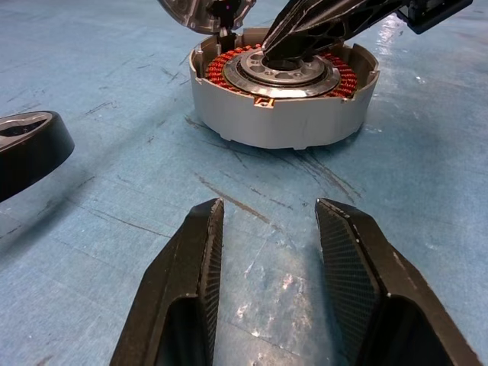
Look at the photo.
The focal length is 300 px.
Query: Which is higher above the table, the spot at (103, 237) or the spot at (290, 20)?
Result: The spot at (290, 20) is higher.
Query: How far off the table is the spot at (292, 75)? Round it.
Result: Its height is 3 cm.
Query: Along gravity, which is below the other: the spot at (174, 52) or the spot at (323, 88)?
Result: The spot at (174, 52) is lower.
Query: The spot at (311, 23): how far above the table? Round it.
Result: It's 5 cm up.
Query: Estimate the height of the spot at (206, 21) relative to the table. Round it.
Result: Its height is 4 cm.
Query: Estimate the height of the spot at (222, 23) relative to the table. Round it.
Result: Its height is 4 cm.
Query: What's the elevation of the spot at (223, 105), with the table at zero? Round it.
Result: Its height is 3 cm.
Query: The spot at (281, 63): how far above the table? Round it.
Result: It's 3 cm up.
